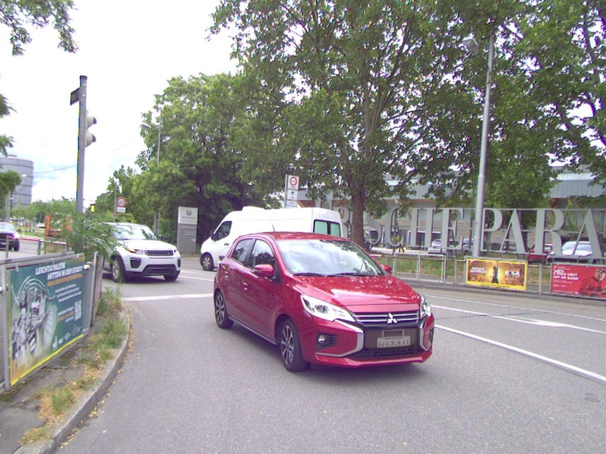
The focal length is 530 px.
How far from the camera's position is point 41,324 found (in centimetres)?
430

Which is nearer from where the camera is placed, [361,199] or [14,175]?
[361,199]

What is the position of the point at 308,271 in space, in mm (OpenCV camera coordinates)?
(47, 495, 6115)

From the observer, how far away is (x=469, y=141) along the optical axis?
31377mm

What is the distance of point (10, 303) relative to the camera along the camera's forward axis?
3.68m

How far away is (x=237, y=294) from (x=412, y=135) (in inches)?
805

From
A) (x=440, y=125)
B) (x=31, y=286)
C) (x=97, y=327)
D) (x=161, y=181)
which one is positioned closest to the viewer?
(x=31, y=286)

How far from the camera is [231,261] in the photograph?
7.79m

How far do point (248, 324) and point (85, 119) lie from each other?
3.82 meters

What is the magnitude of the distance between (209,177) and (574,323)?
106ft

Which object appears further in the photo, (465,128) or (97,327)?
(465,128)

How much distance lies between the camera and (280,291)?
611 cm

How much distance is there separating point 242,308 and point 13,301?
12.1 feet

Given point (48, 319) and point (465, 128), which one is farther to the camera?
point (465, 128)

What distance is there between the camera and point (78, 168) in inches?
296

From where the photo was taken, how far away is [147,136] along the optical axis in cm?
4096

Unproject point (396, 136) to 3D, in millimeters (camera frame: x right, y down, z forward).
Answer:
(4873, -4646, 29330)

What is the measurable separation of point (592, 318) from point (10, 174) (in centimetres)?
5976

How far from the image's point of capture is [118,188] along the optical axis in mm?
46600

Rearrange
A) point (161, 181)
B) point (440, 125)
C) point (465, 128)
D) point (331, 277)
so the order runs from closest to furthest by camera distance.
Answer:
point (331, 277)
point (465, 128)
point (440, 125)
point (161, 181)

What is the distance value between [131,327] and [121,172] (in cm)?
4275

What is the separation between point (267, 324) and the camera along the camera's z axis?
6.42 meters

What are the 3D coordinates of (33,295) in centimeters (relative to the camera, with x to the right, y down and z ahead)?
(-225, 55, 414)
